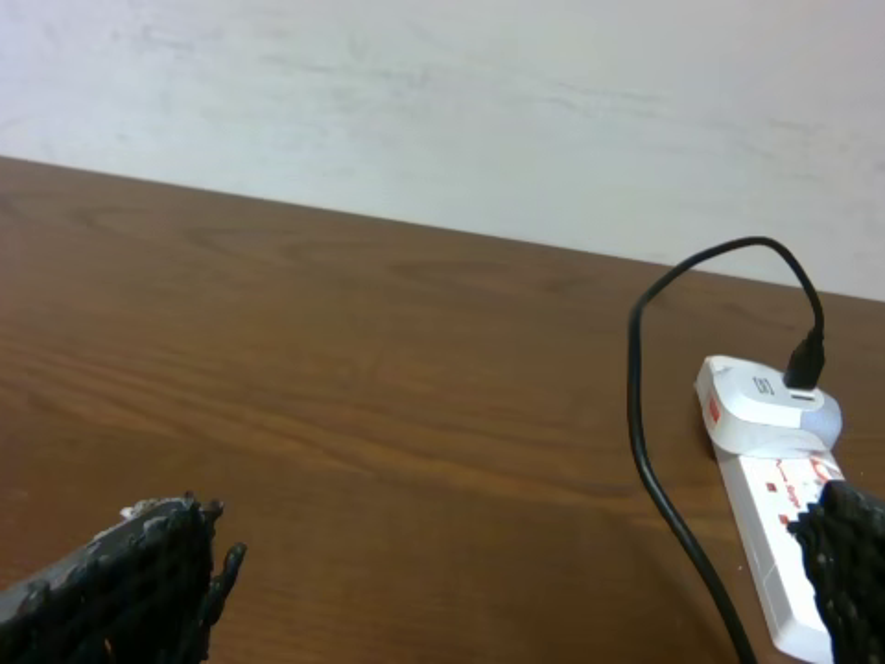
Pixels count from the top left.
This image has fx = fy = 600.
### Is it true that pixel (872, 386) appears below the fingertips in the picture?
No.

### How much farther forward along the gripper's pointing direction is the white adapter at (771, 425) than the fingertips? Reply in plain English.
Only counting the approach direction, the white adapter at (771, 425) is forward of the fingertip plane by 0.20 m.

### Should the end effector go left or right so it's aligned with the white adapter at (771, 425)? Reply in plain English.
To reach the white adapter at (771, 425), the hand has to go right.

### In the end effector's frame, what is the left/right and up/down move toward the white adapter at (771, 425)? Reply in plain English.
To line the gripper up with the white adapter at (771, 425) in its own frame, it should move 0.15 m to the right and 0.11 m down.

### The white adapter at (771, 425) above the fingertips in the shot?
Yes.

